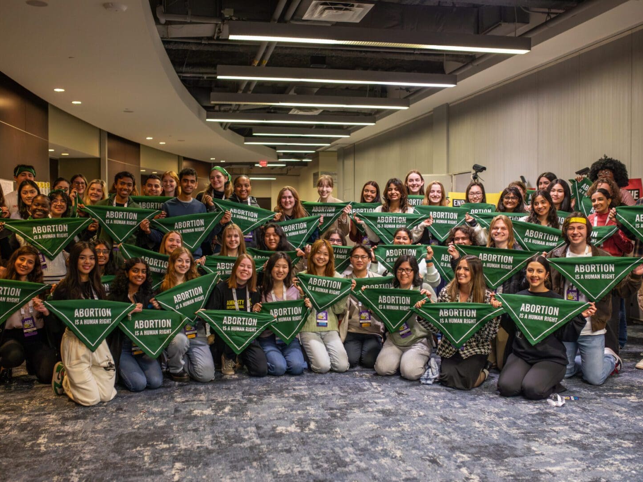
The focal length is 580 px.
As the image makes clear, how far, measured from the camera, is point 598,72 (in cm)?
824

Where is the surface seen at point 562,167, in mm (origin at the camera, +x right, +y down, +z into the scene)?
(3731, -1142, 9000)

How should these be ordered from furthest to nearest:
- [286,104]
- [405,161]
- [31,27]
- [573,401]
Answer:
[405,161]
[286,104]
[31,27]
[573,401]

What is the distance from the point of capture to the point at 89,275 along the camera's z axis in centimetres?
488

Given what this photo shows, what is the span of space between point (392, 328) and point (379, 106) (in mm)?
7810

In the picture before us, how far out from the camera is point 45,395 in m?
4.67

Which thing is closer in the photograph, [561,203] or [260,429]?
[260,429]

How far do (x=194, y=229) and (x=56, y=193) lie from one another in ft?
4.75

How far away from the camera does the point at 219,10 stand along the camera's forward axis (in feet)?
28.4

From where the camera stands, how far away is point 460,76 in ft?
34.8

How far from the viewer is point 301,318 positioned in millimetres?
5411

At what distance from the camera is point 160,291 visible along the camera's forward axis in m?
5.26

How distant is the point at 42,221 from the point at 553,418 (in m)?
4.63

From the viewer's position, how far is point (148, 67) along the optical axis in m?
8.44

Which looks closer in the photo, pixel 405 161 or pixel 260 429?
pixel 260 429

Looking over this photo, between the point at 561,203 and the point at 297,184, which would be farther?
the point at 297,184

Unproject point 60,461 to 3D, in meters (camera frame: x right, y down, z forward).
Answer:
(-1.46, 1.24, 3.29)

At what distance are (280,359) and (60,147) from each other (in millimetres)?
8848

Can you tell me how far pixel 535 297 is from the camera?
15.3ft

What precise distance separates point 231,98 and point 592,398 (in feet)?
30.4

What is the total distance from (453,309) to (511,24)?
233 inches

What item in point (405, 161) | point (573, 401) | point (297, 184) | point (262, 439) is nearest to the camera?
point (262, 439)

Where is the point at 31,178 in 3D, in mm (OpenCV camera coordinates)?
(-3312, -718, 6700)
